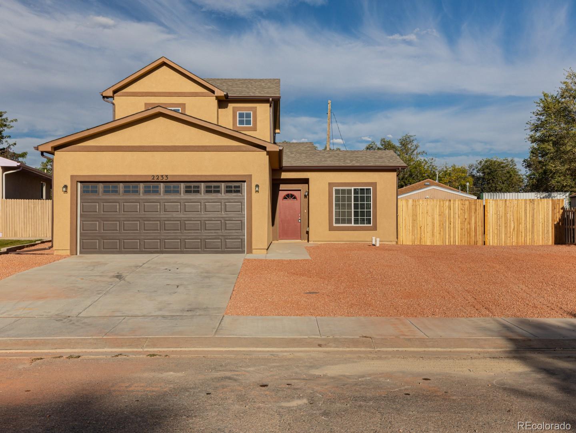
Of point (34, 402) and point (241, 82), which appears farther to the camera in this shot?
point (241, 82)

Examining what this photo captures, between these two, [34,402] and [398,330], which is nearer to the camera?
[34,402]

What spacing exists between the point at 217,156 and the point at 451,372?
38.9 feet

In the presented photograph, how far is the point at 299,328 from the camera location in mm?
7375

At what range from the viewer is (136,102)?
65.6 feet

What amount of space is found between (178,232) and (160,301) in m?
6.28

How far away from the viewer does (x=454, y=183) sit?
75.5 metres

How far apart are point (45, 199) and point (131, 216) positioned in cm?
1980

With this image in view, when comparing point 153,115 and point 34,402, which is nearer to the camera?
point 34,402

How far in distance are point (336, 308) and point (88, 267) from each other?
7.90 meters

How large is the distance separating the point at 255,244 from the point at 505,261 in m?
8.22

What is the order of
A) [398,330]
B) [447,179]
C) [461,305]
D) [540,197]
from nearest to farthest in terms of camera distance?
[398,330] → [461,305] → [540,197] → [447,179]

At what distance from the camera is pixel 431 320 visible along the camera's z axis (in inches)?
315

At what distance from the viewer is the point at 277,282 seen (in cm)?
1104

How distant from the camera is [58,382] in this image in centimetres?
514

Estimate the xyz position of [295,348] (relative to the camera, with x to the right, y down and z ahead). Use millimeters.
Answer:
(108, 1926, 6457)

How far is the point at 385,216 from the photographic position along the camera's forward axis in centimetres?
2036

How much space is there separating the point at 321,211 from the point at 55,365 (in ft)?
51.2

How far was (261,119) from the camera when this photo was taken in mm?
20875

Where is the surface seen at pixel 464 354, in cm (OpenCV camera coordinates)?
(251, 196, 627)

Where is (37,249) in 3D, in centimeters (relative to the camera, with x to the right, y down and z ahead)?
(-1014, 132, 1791)

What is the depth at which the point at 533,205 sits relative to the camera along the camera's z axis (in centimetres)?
1991

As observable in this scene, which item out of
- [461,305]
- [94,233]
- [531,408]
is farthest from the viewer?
[94,233]
